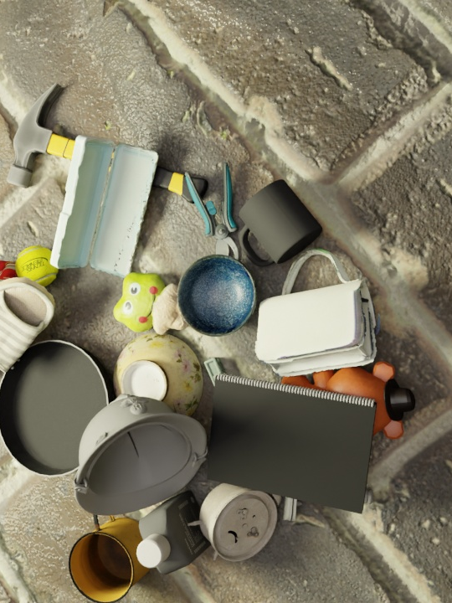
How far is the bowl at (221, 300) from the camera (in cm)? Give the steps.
Opposite edges: (216, 254), (216, 336)
True size ≈ 11.7 cm
Apparent size = 336 - 254 = 82 px
Focal length ≈ 770 px
Distance from the camera = focal length · true size / apparent size = 770 · 11.7 / 82 = 109.9 cm
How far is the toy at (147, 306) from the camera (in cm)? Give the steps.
Opposite edges: (113, 316), (182, 316)
True size ≈ 10.1 cm
Apparent size = 182 - 113 = 69 px
Distance from the camera = focal length · true size / apparent size = 770 · 10.1 / 69 = 112.7 cm
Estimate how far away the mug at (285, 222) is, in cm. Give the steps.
Opposite edges: (247, 257), (308, 209)
True size ≈ 10.7 cm
Apparent size = √((308 - 247)² + (257 - 209)²) = 78 px
Distance from the camera = focal length · true size / apparent size = 770 · 10.7 / 78 = 105.6 cm
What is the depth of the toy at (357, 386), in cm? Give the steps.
Opposite edges: (285, 376), (399, 438)
True size ≈ 17.0 cm
Apparent size = √((399 - 285)² + (438 - 376)²) = 130 px
Distance from the camera = focal length · true size / apparent size = 770 · 17.0 / 130 = 100.7 cm
